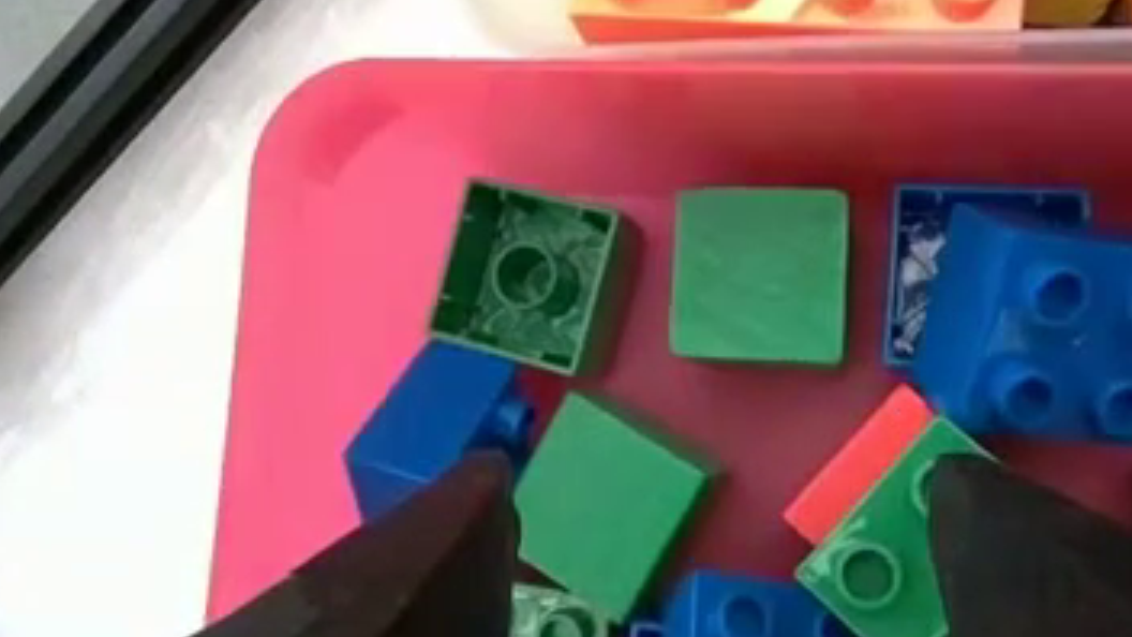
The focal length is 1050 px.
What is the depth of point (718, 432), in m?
0.200
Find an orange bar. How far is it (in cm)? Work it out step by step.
Location: (902, 416)
Opposite edges: (799, 528), (919, 399)
Size in pixels = √((919 - 799)² + (528 - 399)²) = 176 px
Real size ≈ 2.8 cm
Distance from the camera = focal length · real size / size in pixels = 1050 · 2.8 / 176 = 16.7 cm
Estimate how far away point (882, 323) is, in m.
0.186
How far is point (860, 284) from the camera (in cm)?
18.7
